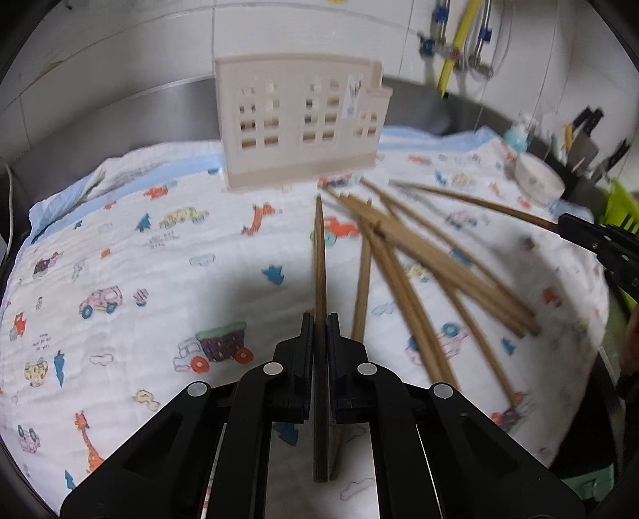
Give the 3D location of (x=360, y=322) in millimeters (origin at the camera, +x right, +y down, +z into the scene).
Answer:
(26, 43, 160)

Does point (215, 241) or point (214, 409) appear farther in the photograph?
point (215, 241)

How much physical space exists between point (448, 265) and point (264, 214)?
0.172m

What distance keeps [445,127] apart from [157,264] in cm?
61.7

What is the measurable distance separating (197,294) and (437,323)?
0.178 meters

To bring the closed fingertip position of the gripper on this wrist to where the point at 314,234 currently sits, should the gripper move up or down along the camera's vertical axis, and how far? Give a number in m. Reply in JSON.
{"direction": "up", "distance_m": 0.055}

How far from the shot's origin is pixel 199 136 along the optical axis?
281 mm

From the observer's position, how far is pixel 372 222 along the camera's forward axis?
212 mm

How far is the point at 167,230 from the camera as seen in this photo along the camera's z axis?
0.196 metres

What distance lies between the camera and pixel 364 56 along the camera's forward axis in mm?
308

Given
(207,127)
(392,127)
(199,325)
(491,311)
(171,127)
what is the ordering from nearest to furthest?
(199,325) → (491,311) → (171,127) → (207,127) → (392,127)

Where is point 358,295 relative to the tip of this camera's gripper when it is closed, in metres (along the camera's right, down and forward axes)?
(0.027, -0.008, 0.045)

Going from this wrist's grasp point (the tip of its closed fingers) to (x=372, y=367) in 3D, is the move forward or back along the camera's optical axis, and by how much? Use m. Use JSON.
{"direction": "back", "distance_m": 0.051}

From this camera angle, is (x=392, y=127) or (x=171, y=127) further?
(x=392, y=127)

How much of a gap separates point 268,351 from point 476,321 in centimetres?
16.1

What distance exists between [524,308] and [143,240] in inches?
14.67

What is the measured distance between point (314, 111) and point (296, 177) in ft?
0.256

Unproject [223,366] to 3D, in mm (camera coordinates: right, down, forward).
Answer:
(-60, 66, 131)

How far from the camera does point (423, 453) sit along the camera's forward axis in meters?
0.042

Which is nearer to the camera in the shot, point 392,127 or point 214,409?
point 214,409

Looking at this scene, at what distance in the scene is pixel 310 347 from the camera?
0.095m

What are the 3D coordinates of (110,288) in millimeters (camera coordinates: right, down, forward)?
(-176, 25, 148)

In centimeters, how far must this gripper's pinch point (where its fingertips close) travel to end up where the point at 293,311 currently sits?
3.7

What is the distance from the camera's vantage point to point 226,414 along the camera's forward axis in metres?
0.063

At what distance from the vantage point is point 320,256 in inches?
7.50

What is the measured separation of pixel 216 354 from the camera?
13.5 cm

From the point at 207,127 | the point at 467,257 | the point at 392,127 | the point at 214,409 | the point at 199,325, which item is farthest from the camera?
the point at 392,127
